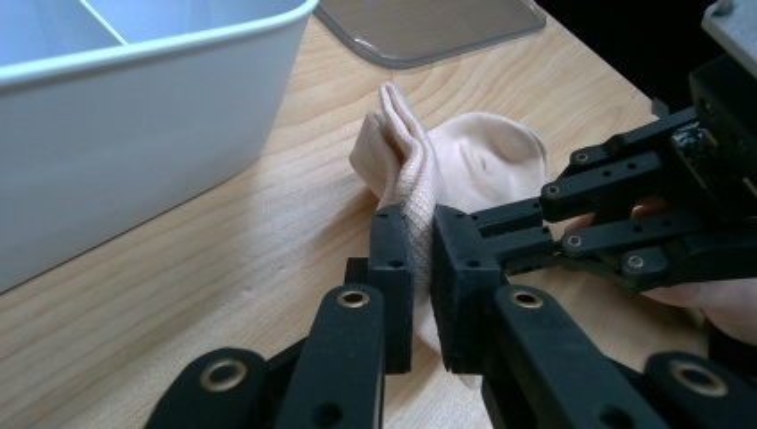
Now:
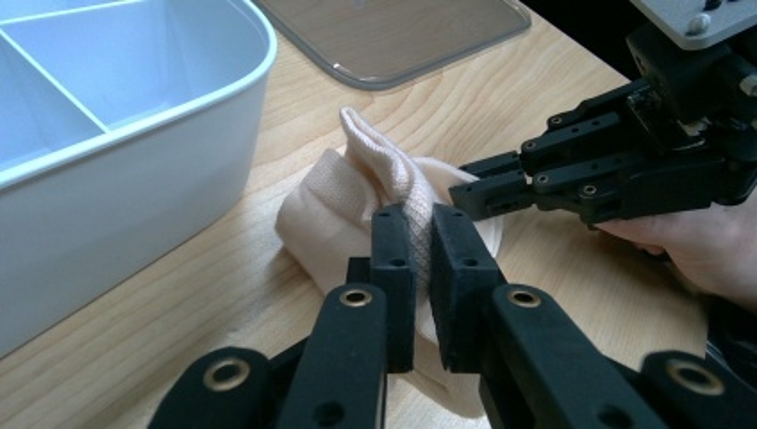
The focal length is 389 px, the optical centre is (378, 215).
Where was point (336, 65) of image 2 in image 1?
[358, 39]
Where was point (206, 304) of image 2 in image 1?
[219, 260]
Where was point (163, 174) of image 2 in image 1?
[195, 106]
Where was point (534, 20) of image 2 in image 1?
[548, 21]
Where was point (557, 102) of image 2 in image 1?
[570, 102]
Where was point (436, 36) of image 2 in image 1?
[455, 25]
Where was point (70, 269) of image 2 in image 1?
[86, 199]
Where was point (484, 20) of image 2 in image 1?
[501, 15]
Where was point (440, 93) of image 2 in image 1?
[457, 79]
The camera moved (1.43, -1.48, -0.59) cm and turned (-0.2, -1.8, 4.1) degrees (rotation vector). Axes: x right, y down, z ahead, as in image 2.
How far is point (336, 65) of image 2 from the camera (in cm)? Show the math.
Match in image 1: (358, 39)
Lens distortion: small
With the camera's turn undone = (358, 39) rotated by (0.2, 1.8, -4.1) degrees = (358, 39)
Shift in y = 39 - 65 = -26 px
Pixels from centre = 39 - 215 = -176 px
Depth = (focal length * move down - pixels from centre * move ahead) / shift = (389 * (-1.48) - (-176) * (-0.59)) / (-26) = (-575.72 - 103.84) / (-26) = -679.56 / (-26) = 26.1 cm
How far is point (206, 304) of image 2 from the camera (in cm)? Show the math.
Match in image 1: (219, 260)
Lens distortion: small
With the camera's turn undone = (219, 260) rotated by (0.2, 1.8, -4.1) degrees = (237, 269)
Shift in y = 269 - 304 = -35 px
Pixels from centre = 269 - 215 = 54 px
Depth = (focal length * move down - pixels from centre * move ahead) / shift = (389 * (-1.48) - 54 * (-0.59)) / (-35) = (-575.72 - (-31.86)) / (-35) = -543.86 / (-35) = 15.5 cm
